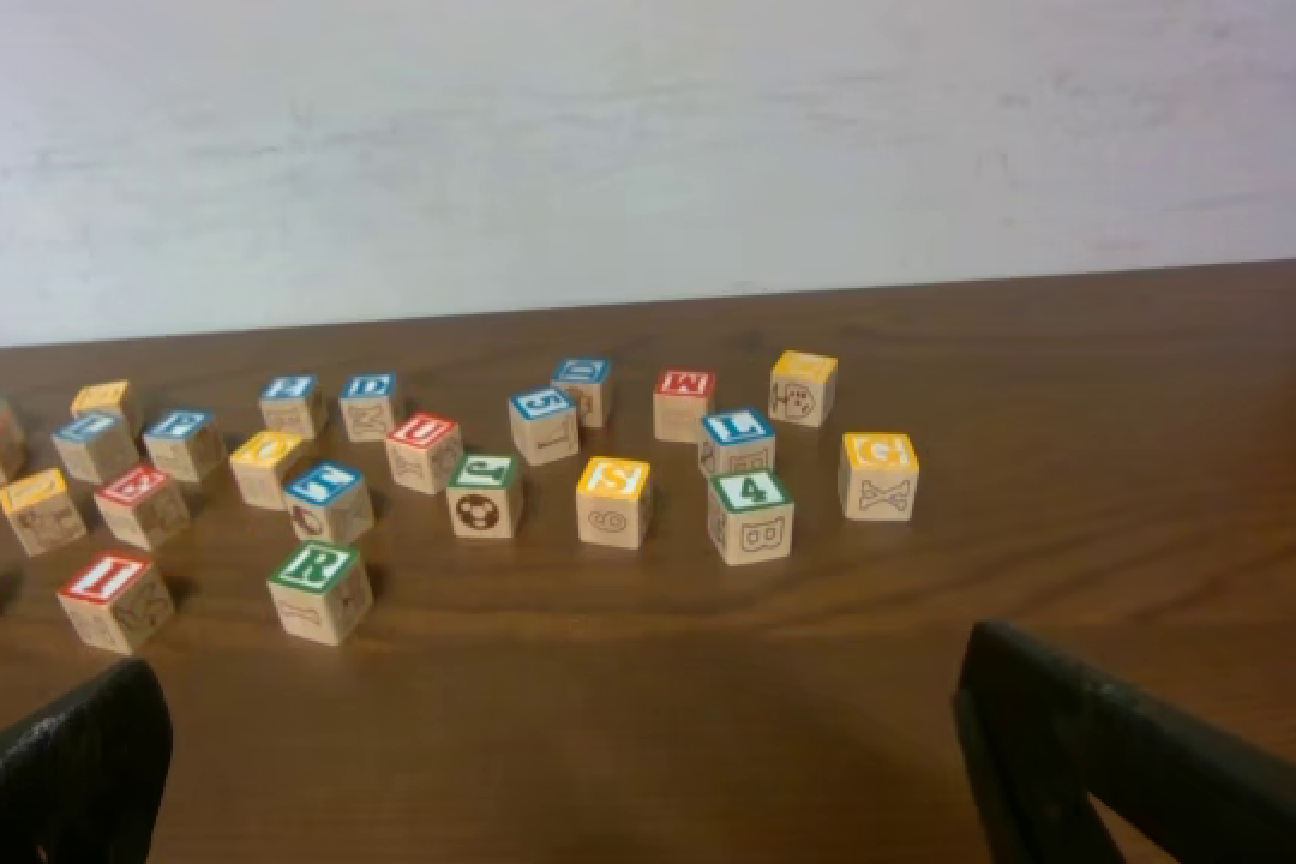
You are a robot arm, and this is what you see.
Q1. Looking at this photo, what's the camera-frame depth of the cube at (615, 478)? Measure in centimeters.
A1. 36.3 centimeters.

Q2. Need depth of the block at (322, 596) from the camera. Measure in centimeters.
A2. 31.7 centimeters.

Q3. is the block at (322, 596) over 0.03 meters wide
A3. Yep.

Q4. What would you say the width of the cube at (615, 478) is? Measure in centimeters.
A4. 3.6 centimeters.

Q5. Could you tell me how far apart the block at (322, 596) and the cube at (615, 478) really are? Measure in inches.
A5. 5.5 inches.

